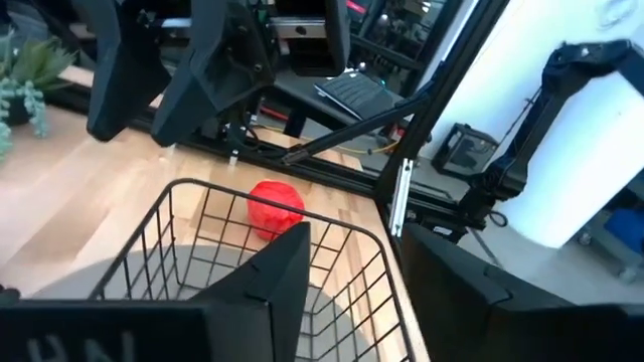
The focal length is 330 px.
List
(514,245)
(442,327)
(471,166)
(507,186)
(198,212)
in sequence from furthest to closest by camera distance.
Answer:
1. (471,166)
2. (514,245)
3. (507,186)
4. (198,212)
5. (442,327)

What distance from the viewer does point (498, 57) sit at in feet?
11.38

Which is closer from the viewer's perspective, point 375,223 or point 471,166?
point 375,223

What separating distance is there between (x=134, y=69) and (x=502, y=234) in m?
3.48

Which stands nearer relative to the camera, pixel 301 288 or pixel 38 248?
pixel 301 288

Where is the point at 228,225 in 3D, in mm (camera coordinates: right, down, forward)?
(-139, 59, 471)

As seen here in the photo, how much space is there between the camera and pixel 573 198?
125.47 inches

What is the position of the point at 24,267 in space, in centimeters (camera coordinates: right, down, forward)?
(-29.5, 8.2, 31.6)

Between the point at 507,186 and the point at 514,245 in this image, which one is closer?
the point at 507,186

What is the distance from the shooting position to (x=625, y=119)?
2.83m

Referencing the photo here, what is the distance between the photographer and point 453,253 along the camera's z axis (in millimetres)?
80

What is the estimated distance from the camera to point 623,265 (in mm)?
3210

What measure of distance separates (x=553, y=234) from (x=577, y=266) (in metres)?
0.39

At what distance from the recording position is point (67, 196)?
1.332 ft

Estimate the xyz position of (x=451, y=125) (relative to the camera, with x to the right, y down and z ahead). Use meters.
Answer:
(1.474, -0.696, 3.796)

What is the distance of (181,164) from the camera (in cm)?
55.3

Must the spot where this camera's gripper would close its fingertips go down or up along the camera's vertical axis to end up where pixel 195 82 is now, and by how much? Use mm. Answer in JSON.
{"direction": "up", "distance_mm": 71}

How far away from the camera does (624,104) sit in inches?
111.14

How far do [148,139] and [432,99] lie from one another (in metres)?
0.52

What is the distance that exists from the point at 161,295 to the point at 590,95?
12.687 feet

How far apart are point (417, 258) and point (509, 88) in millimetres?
4189

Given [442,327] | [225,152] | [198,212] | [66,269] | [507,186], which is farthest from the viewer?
[507,186]

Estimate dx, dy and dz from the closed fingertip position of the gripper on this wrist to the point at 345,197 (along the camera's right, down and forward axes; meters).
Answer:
(0.032, 0.008, 0.568)

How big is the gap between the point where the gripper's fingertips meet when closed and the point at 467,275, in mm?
46

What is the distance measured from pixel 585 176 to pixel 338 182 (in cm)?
343.7

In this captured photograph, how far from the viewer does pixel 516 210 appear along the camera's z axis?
138.71 inches

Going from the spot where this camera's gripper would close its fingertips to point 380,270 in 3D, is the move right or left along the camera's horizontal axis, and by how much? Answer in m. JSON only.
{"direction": "right", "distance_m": 0.079}
